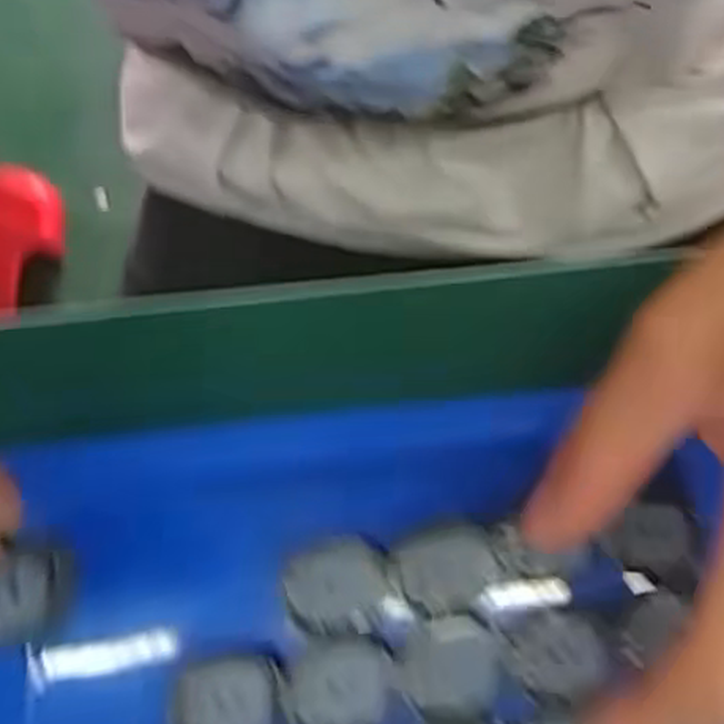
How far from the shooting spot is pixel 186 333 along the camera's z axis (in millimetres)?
305

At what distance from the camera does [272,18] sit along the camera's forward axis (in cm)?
27.3

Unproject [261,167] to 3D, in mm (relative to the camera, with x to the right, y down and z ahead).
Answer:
(-43, -90, 414)

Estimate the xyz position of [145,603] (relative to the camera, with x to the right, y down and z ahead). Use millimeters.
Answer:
(-54, 63, 268)

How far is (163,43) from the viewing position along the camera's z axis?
321 mm

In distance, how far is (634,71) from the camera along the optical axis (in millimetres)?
308

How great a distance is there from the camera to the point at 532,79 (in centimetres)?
31.1

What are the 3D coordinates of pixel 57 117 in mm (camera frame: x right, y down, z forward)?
(-362, -309, 1168)

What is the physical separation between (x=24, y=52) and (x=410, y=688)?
1.095 m

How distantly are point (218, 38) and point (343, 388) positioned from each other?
0.408 ft

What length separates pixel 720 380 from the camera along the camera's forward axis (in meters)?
0.171

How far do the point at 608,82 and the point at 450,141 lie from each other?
87mm

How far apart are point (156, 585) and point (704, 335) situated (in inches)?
6.59

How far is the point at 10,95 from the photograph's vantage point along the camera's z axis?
113.4cm

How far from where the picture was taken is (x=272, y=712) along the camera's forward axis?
25.9 centimetres

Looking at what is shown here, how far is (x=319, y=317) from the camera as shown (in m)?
0.316
